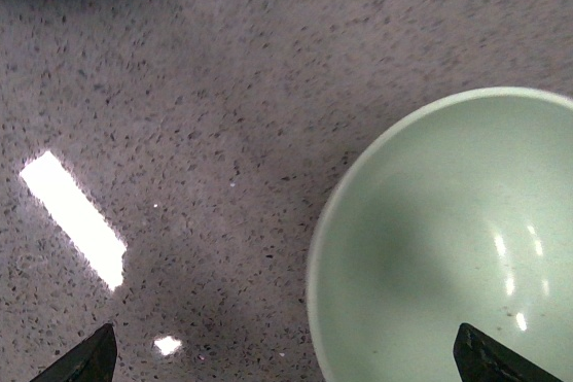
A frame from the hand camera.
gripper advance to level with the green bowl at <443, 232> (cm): 8.4
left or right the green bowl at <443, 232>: right
